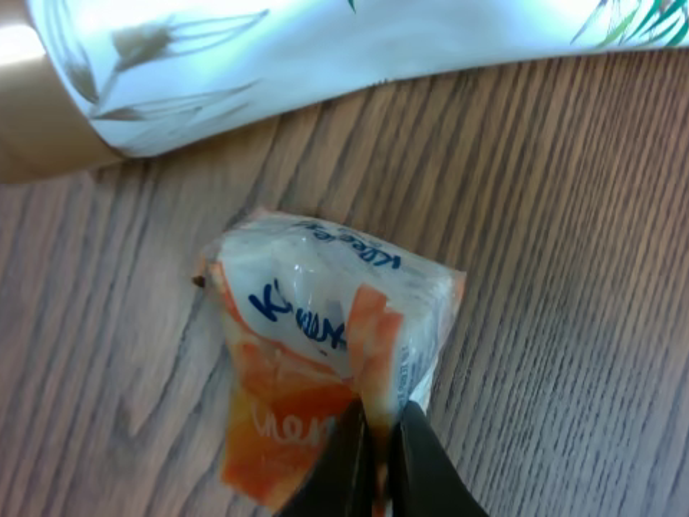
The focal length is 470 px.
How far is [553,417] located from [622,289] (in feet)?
0.15

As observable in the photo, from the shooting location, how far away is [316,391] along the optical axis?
0.355 ft

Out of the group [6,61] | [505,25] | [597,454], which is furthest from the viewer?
[597,454]

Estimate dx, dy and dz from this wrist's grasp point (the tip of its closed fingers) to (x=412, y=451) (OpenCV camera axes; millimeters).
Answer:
(3, -5, -25)

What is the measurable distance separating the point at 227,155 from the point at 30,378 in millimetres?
86

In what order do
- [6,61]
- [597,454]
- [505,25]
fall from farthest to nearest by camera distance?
[597,454] → [505,25] → [6,61]

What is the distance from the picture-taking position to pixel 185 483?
14.2cm

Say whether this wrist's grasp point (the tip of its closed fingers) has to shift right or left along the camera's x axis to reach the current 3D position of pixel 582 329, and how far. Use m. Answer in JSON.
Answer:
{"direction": "right", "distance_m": 0.067}

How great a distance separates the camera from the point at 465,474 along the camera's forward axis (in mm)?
141

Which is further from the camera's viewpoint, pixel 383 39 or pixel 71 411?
pixel 71 411

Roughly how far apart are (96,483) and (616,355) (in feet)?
0.53

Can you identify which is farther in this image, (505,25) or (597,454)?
(597,454)

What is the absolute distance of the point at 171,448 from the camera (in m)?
0.14

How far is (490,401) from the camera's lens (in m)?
0.14

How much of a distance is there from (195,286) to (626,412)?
0.454 ft

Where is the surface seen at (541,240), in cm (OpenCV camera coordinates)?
(6.2, -0.6, 14.1)

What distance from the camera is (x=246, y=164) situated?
0.461 ft

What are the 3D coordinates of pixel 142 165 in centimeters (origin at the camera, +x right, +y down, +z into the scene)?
(-5.9, -2.7, 14.1)

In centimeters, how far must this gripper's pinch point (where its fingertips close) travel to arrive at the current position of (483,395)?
5.9

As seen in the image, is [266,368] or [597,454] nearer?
[266,368]

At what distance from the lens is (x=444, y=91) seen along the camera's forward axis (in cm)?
14.0

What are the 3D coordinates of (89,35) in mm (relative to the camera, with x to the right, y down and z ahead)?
(-47, -41, 89)

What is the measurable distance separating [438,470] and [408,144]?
10.0 cm

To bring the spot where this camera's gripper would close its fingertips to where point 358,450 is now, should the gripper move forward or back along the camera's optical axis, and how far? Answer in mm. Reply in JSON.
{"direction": "back", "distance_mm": 22}

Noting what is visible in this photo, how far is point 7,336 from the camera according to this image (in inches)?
5.57

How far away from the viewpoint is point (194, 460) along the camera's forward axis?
0.14 meters
